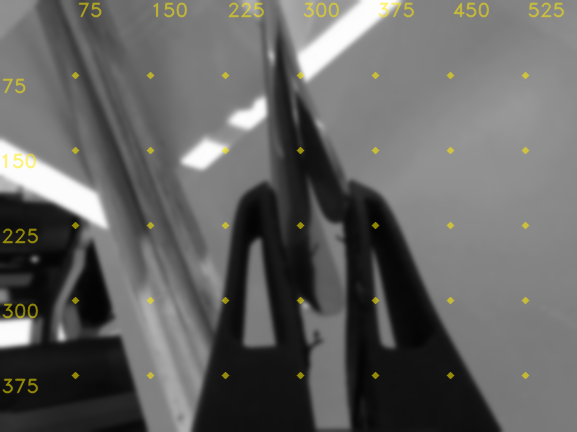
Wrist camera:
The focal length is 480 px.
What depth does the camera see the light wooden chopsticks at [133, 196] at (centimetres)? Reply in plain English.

The light wooden chopsticks at [133, 196] appears at a camera distance of 13.9cm.

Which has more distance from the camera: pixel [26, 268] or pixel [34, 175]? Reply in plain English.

From the camera's viewpoint, the farther of pixel [34, 175] and pixel [26, 268] is pixel [26, 268].

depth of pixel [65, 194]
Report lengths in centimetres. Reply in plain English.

In this image, the depth of pixel [65, 194] is roughly 14.2cm.

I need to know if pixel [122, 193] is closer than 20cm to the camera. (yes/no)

yes

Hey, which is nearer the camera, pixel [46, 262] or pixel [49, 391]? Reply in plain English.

For pixel [46, 262] versus pixel [49, 391], closer to the camera is pixel [49, 391].

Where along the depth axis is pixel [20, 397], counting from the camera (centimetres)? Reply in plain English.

Measured from the camera, pixel [20, 397] is 38.8cm away.

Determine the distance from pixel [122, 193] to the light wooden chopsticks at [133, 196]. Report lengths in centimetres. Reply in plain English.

Pixel [122, 193] and the light wooden chopsticks at [133, 196] are 0.3cm apart.

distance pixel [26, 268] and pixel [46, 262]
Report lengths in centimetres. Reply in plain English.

Between pixel [26, 268] and pixel [46, 262], the distance is 2.6cm.

